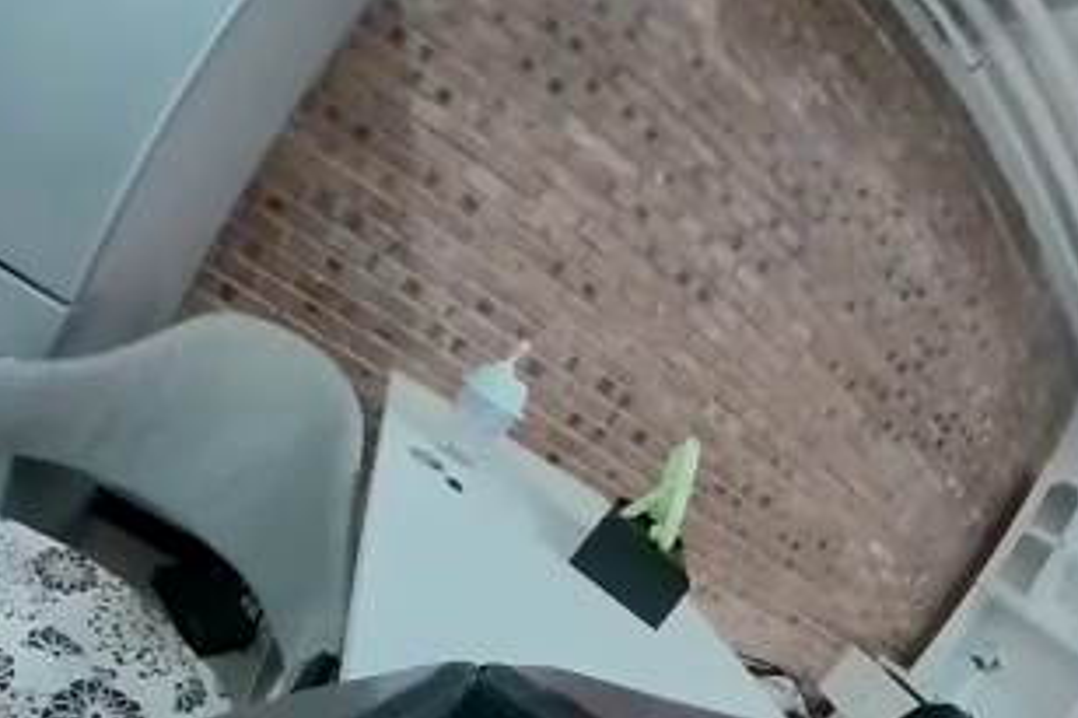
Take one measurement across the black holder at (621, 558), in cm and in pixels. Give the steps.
Actual span ≈ 13.9 cm
Edges: (596, 530), (680, 599)
Span in the image = √((680 - 596)² + (599 - 530)²) = 109 px
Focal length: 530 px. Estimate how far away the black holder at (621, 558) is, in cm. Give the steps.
Distance = focal length · actual span / span in the image = 530 · 13.9 / 109 = 67.6 cm
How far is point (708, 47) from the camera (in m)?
1.146
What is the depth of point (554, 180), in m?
1.197
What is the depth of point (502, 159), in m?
1.165
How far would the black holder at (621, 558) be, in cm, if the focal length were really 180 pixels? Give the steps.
Distance = focal length · actual span / span in the image = 180 · 13.9 / 109 = 23.0 cm
